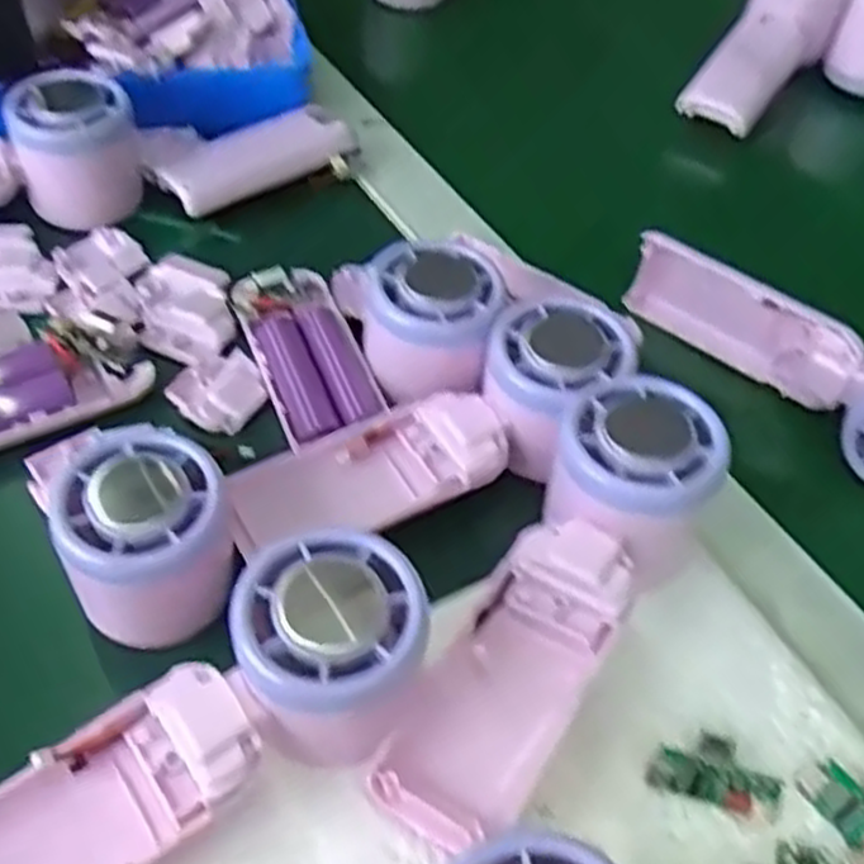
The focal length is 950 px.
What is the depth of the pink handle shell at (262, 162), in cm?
48.9
